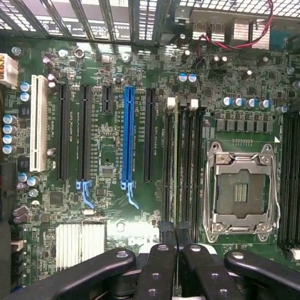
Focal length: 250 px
Q: Could you work out the distance between pixel 102,252 and pixel 69,76?
A. 8 centimeters
B. 17 centimeters
C. 73 centimeters
D. 35 centimeters
A: B
Q: I'd like the distance from the camera to pixel 117,20.
A. 9 centimeters
B. 20 centimeters
A: B
Q: Based on this photo, what's the distance between pixel 194,152 and pixel 67,50?
A. 9 centimeters
B. 16 centimeters
A: B
